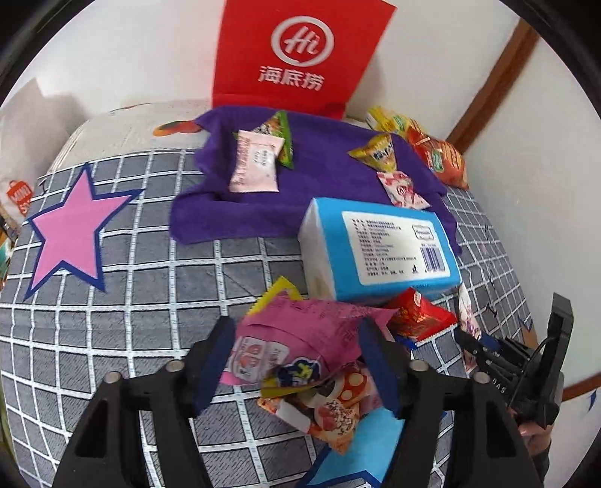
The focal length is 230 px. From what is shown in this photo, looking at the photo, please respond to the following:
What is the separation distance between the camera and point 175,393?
0.06 meters

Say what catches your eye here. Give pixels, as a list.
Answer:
- pink packet [301,330]

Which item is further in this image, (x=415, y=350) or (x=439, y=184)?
(x=439, y=184)

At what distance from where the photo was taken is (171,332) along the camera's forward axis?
0.509 ft

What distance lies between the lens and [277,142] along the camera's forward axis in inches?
9.53

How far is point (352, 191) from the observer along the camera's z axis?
11.28 inches

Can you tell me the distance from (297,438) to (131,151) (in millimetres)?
372

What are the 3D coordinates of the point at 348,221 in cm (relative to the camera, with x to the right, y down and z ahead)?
(4.1, -3.1, 17.8)

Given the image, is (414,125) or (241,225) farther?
(414,125)

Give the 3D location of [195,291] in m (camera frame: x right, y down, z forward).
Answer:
(-0.083, 0.026, 0.177)

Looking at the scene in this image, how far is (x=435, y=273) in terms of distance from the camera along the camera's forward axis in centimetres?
18.4

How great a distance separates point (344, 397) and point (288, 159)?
10.03 inches

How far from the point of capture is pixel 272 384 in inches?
5.12

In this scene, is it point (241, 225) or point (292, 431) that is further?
point (241, 225)

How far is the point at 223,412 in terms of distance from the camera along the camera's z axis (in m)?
0.14

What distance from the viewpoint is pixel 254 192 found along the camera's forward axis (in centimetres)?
24.0

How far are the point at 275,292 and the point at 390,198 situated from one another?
0.22m

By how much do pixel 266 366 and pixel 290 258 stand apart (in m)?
0.11
